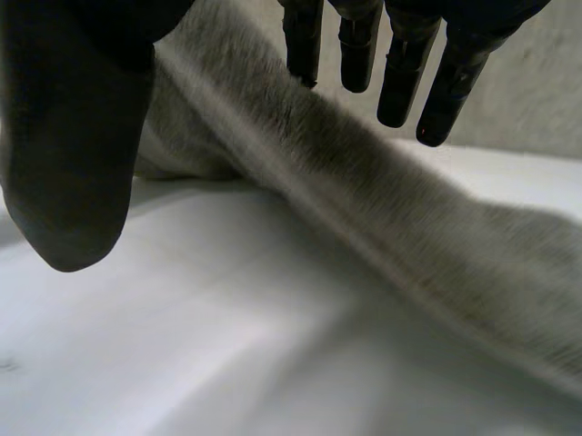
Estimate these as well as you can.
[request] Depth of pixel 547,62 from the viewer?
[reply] Approx. 52.8cm
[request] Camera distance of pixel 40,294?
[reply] Approx. 30.0cm
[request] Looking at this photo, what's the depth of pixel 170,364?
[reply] Approx. 23.9cm
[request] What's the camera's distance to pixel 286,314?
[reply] Approx. 26.5cm
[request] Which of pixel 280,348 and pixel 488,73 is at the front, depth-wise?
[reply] Pixel 280,348
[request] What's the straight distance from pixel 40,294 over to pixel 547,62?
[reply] Approx. 70.3cm
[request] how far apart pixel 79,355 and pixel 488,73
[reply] Approx. 66.0cm
